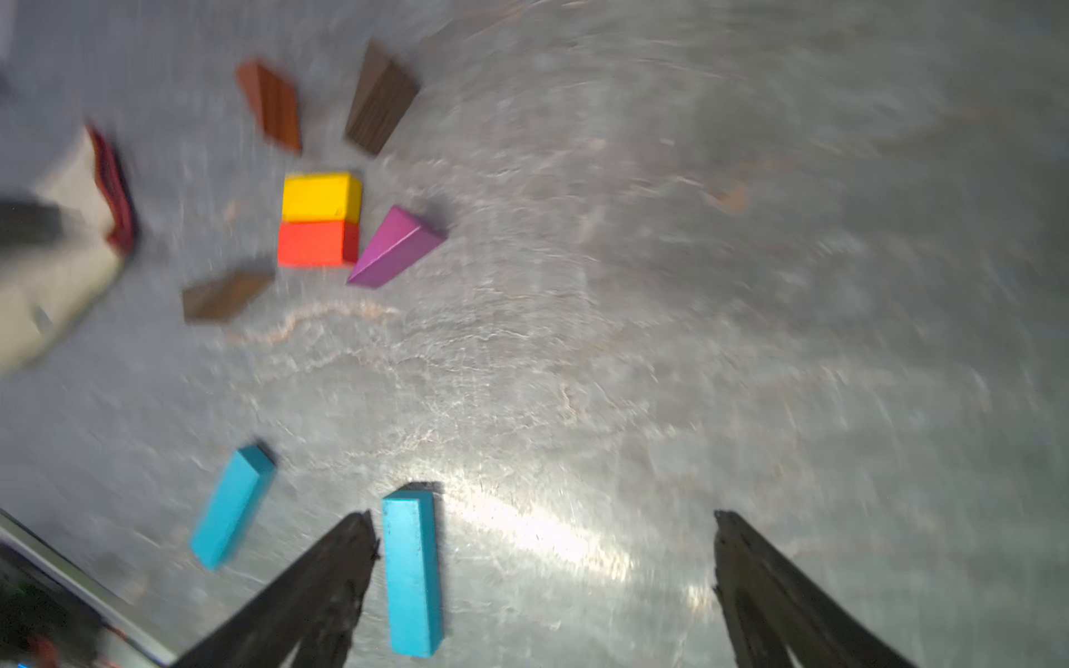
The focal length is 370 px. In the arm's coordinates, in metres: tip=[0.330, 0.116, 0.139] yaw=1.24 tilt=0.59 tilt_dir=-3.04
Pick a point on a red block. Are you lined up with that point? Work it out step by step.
Red block: pixel (313, 244)
Where the gripper would land: (596, 434)
Offset right in the picture ≈ -0.196 m
Offset up in the picture ≈ 0.113 m
Picture right, in the arm's axes = (cos(yaw), sin(yaw)) = (cos(1.24), sin(1.24)) = (0.325, 0.946)
Picture up, in the arm's axes = (-sin(yaw), cos(yaw)) = (-0.946, 0.325)
Move = offset right · picture right + offset up · picture up = -0.196 · (0.325, 0.946) + 0.113 · (-0.946, 0.325) = (-0.171, -0.149) m
Goal = tip + move = (0.330, 0.116) + (-0.171, -0.149) = (0.159, -0.033) m
Distance to move = √((-0.171)² + (-0.149)²) = 0.227 m
Lined up (within 0.02 m)? 0.227 ≥ 0.02, so no
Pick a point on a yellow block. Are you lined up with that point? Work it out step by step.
Yellow block: pixel (320, 198)
Where the gripper would land: (596, 434)
Offset right in the picture ≈ -0.192 m
Offset up in the picture ≈ 0.144 m
Picture right, in the arm's axes = (cos(yaw), sin(yaw)) = (cos(1.24), sin(1.24)) = (0.325, 0.946)
Picture up, in the arm's axes = (-sin(yaw), cos(yaw)) = (-0.946, 0.325)
Move = offset right · picture right + offset up · picture up = -0.192 · (0.325, 0.946) + 0.144 · (-0.946, 0.325) = (-0.199, -0.135) m
Goal = tip + move = (0.330, 0.116) + (-0.199, -0.135) = (0.131, -0.019) m
Distance to move = √((-0.199)² + (-0.135)²) = 0.240 m
Lined up (within 0.02 m)? 0.240 ≥ 0.02, so no
